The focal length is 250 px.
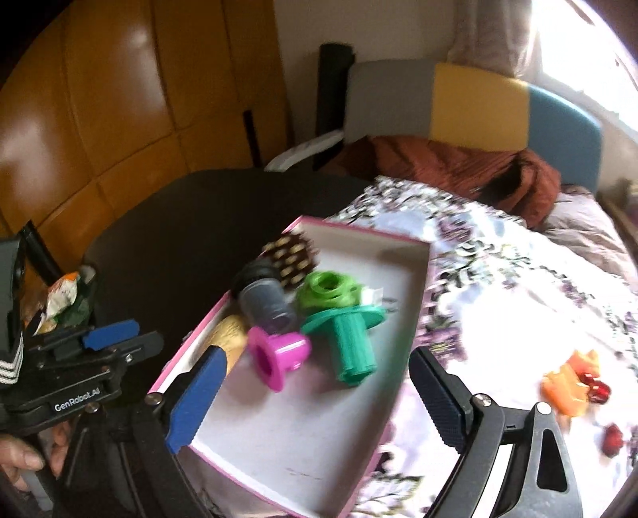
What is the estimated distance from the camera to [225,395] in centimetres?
19.5

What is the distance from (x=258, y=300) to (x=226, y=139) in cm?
109.8

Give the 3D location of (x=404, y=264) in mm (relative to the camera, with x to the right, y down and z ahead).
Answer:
(108, -18, 288)

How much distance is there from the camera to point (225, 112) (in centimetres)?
90.7

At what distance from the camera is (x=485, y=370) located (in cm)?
18.1

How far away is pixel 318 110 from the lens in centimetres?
100.5

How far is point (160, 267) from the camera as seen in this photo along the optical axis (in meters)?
0.349

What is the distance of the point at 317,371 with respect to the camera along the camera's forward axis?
207mm

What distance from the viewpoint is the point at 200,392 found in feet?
0.268

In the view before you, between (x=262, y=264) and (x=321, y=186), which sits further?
(x=321, y=186)

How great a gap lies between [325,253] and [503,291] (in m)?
0.241

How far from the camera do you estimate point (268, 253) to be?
255 mm

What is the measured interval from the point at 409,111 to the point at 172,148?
3.131ft

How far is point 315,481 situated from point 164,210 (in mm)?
640

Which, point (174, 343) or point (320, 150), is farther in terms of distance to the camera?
point (320, 150)

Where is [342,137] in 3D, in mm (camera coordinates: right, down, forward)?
(111, -619, 939)

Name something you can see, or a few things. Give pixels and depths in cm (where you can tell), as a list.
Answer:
- teal flanged plug (351, 339): 18.6 cm
- pink-rimmed box (406, 318): 23.3 cm
- magenta spool (278, 354): 17.7 cm
- floral lace cloth (498, 279)

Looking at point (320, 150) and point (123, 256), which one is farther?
point (320, 150)
